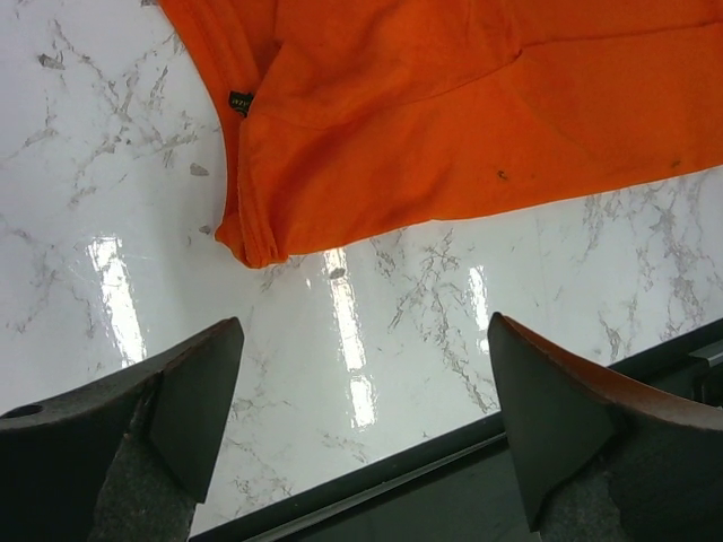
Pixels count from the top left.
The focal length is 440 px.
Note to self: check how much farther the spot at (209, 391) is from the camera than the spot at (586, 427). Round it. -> Approx. 4 cm
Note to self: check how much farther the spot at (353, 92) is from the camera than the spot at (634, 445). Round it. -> Approx. 20 cm
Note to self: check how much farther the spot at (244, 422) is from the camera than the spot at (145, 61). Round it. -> Approx. 4 cm
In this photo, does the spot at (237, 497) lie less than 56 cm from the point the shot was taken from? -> Yes
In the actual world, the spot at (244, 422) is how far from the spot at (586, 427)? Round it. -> Approx. 24 cm
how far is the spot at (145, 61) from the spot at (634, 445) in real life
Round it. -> Approx. 27 cm
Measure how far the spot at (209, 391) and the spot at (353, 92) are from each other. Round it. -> Approx. 21 cm
